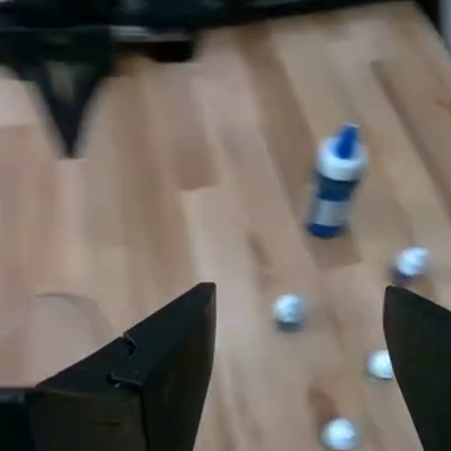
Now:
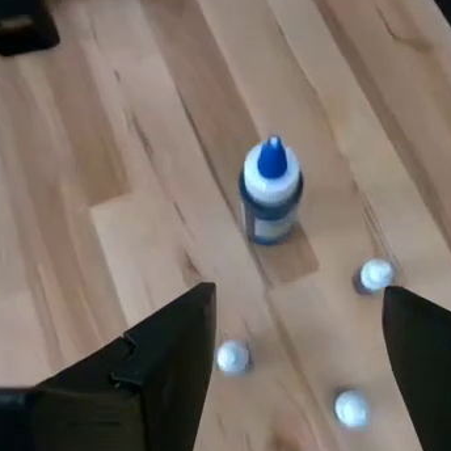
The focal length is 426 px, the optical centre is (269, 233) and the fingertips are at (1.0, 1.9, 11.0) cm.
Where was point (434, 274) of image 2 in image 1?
out of view
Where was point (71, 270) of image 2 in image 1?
[160, 237]
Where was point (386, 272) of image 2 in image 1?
[422, 266]
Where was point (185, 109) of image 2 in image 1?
[263, 134]
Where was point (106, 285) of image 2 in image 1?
[185, 254]
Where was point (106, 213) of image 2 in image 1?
[195, 197]
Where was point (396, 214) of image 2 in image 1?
[430, 230]
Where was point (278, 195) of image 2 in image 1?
[345, 173]
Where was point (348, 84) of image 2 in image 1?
[397, 130]
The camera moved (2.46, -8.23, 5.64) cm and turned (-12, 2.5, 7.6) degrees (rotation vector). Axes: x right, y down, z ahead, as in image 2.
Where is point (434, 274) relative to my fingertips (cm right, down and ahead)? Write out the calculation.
In image 1: out of view, so can't triangulate
Estimated depth ≈ 28.8 cm
Right of the camera = (x - centre x) · depth / focal length = (434 - 269) · 28.8 / 426 = 11.2 cm
Down from the camera = (y - centre y) · depth / focal length = (274 - 233) · 28.8 / 426 = 2.8 cm
Offset = (right, down, depth) - fingertips = (11.2, 2.8, 28.8) - (1.0, 1.9, 11.0) = (10.2, 0.9, 17.8) cm
Between the fingers? no
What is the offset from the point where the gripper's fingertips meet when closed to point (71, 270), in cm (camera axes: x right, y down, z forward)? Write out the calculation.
In image 1: (160, 237)
Lens distortion: small
Corrected for the turn = (160, 237) rotated by (12, -2.5, -7.6) degrees = (133, 163)
Disparity in y = 163 - 270 = -107 px
Pixels from centre = 163 - 233 = -70 px
Depth = (focal length · move down - pixels from centre · move ahead) / disparity = (426 · (-8.23) - (-70) · 5.64) / (-107) = (-3505.98 - (-394.8)) / (-107) = -3111.18 / (-107) = 29.1 cm
Right of the camera = (x - centre x) · depth / focal length = (71 - 269) · 29.1 / 426 = -13.5 cm
Down from the camera = (y - centre y) · depth / focal length = (270 - 233) · 29.1 / 426 = 2.5 cm
Offset = (right, down, depth) - fingertips = (-13.5, 2.5, 29.1) - (1.0, 1.9, 11.0) = (-14.5, 0.6, 18.1) cm
Between the fingers? no
